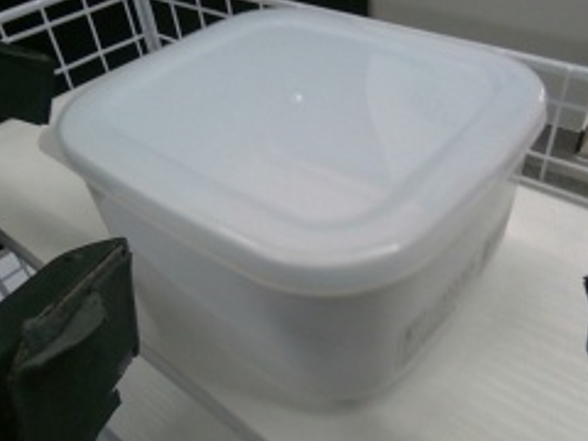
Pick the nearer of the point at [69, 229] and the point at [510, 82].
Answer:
The point at [510, 82].
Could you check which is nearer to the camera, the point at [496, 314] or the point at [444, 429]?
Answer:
The point at [444, 429].
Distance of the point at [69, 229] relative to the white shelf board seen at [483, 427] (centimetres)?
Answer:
About 17.5 cm.
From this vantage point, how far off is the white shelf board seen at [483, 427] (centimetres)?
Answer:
About 14.3 cm.
